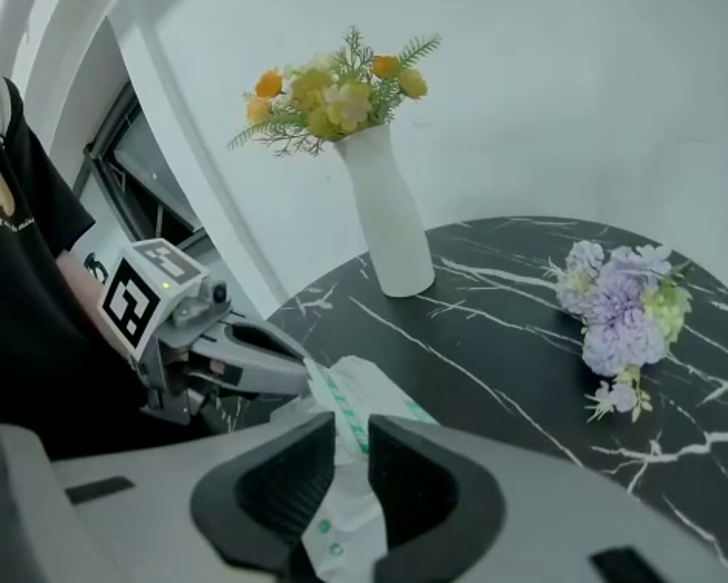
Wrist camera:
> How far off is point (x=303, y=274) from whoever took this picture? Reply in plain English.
The distance from the camera to point (x=303, y=274) is 72.1 centimetres.
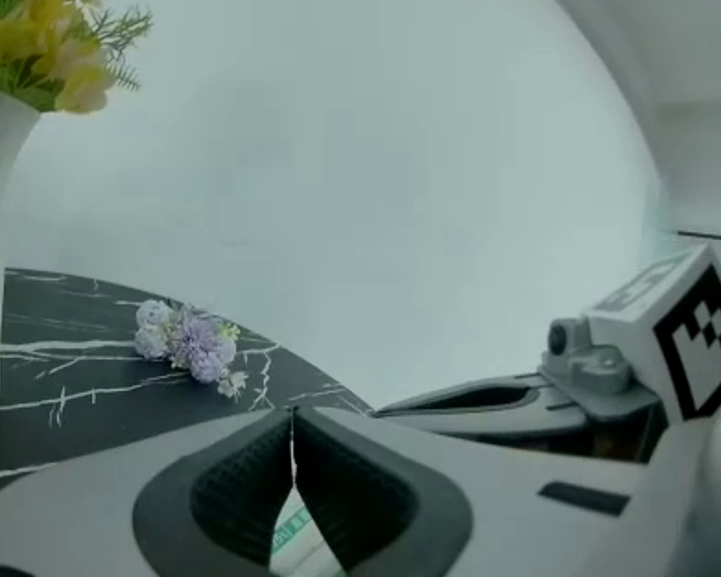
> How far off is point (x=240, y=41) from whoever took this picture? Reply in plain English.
The distance from the camera to point (x=240, y=41) is 47.9 centimetres.
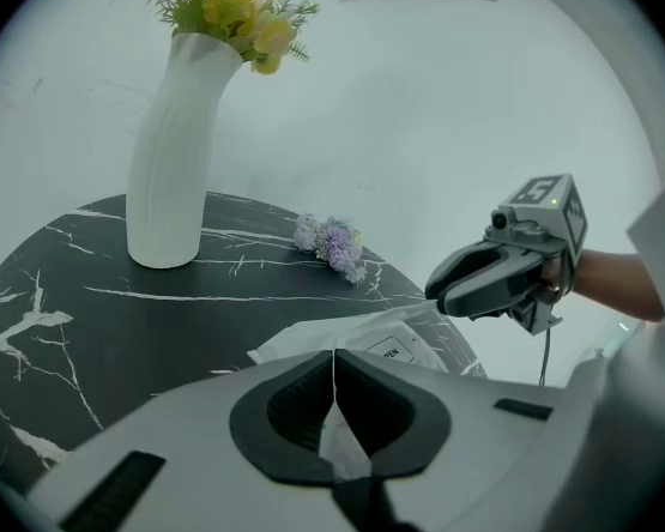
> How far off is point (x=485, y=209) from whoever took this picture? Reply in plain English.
The distance from the camera to point (x=485, y=209) is 48.3 centimetres.
